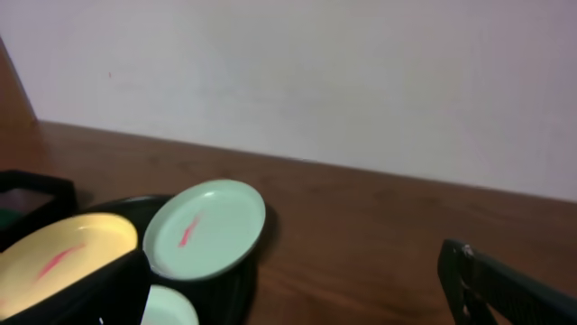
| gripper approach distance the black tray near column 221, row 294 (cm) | 19.3 |
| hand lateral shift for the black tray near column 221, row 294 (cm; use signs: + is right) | -8.3 |
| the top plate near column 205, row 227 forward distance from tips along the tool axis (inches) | 11.8 |
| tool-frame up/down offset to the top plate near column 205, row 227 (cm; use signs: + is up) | -21.2 |
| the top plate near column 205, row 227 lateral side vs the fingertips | left |
